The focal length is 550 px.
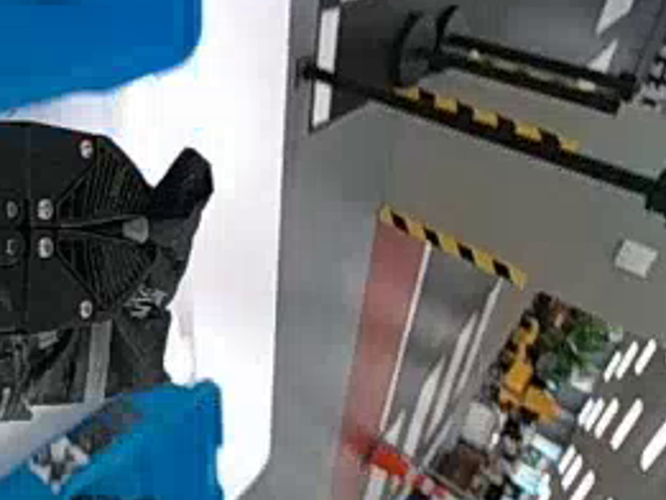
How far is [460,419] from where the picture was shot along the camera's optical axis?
9.06 meters

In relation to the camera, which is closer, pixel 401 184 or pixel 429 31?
pixel 429 31

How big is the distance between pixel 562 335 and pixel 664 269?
27.691 feet

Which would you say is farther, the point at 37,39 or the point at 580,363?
the point at 580,363

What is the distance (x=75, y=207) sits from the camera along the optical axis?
17.1cm

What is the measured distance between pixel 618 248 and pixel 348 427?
2.57 m

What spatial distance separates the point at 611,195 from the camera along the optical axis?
217.2cm

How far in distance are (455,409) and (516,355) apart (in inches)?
89.72

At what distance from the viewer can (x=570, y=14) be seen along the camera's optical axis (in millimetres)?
4551

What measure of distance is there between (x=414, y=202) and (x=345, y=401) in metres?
1.74

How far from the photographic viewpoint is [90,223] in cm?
17.7

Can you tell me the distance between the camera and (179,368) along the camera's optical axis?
599 millimetres

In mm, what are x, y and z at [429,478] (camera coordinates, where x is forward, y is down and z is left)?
(5159, 2100, -890)

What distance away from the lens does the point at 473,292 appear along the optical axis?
19.553 feet

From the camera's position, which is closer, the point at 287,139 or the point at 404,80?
the point at 287,139

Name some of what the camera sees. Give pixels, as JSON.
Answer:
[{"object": "dark crumpled packet", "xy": [185, 184]}]

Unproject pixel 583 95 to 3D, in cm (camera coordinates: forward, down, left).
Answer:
(209.5, -59.4, -95.8)

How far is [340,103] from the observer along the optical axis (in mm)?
2126
